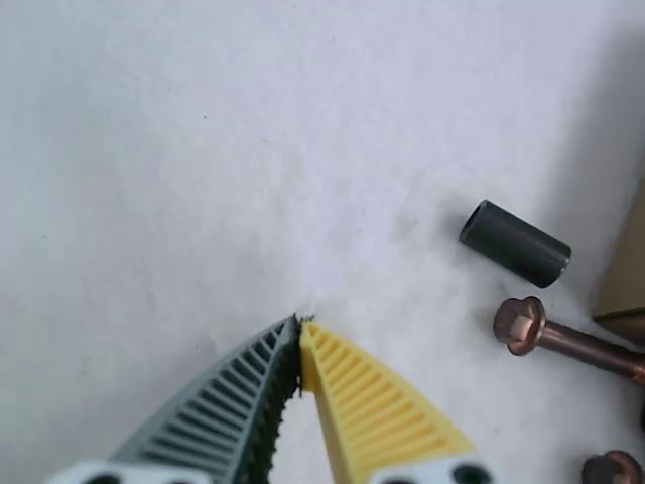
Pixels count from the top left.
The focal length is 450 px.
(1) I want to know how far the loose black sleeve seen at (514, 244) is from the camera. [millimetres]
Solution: 156 millimetres.
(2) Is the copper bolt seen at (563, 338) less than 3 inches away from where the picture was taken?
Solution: No.
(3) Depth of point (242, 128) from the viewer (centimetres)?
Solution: 18 centimetres.
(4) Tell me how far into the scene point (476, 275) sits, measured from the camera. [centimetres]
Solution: 17 centimetres.
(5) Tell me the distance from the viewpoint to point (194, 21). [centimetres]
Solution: 20 centimetres.
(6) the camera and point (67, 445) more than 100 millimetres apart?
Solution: Yes.
